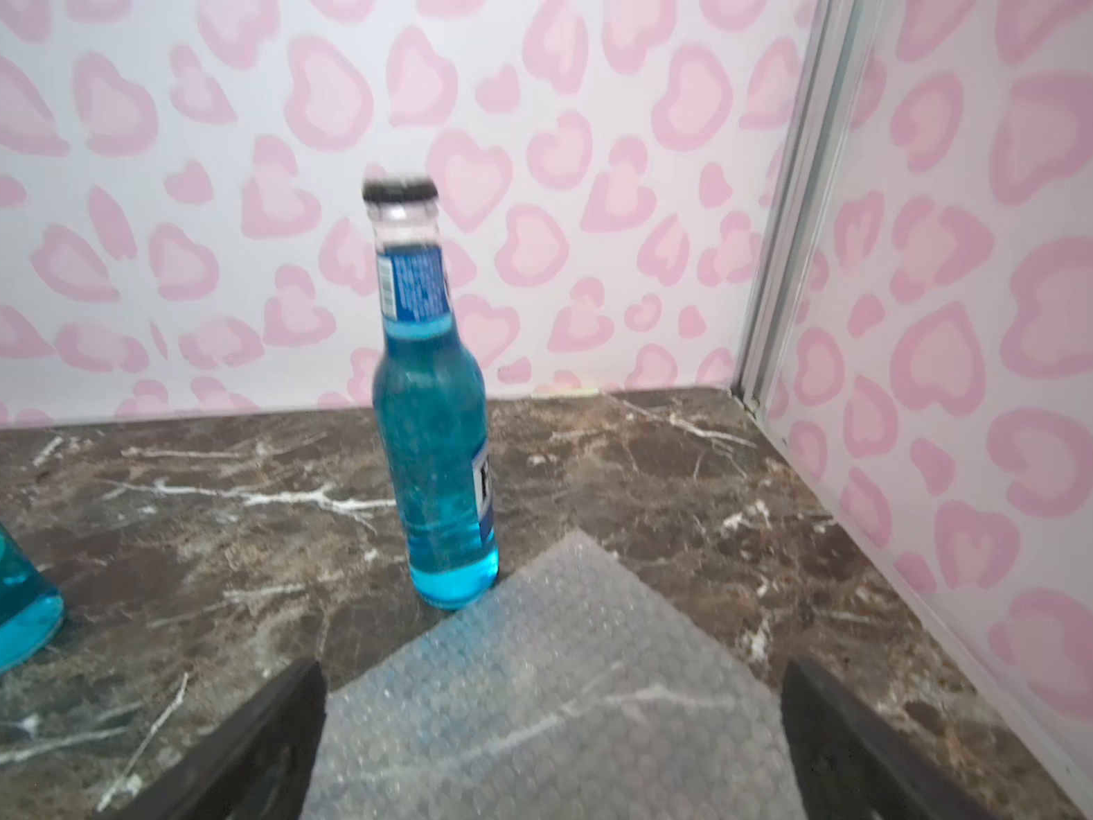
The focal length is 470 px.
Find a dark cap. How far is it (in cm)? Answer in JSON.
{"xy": [400, 188], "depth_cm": 17.3}
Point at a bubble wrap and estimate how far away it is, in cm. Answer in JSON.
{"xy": [566, 712], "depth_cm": 23.3}
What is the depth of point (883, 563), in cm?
30.7
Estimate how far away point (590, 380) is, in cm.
51.9
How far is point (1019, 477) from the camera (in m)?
0.285
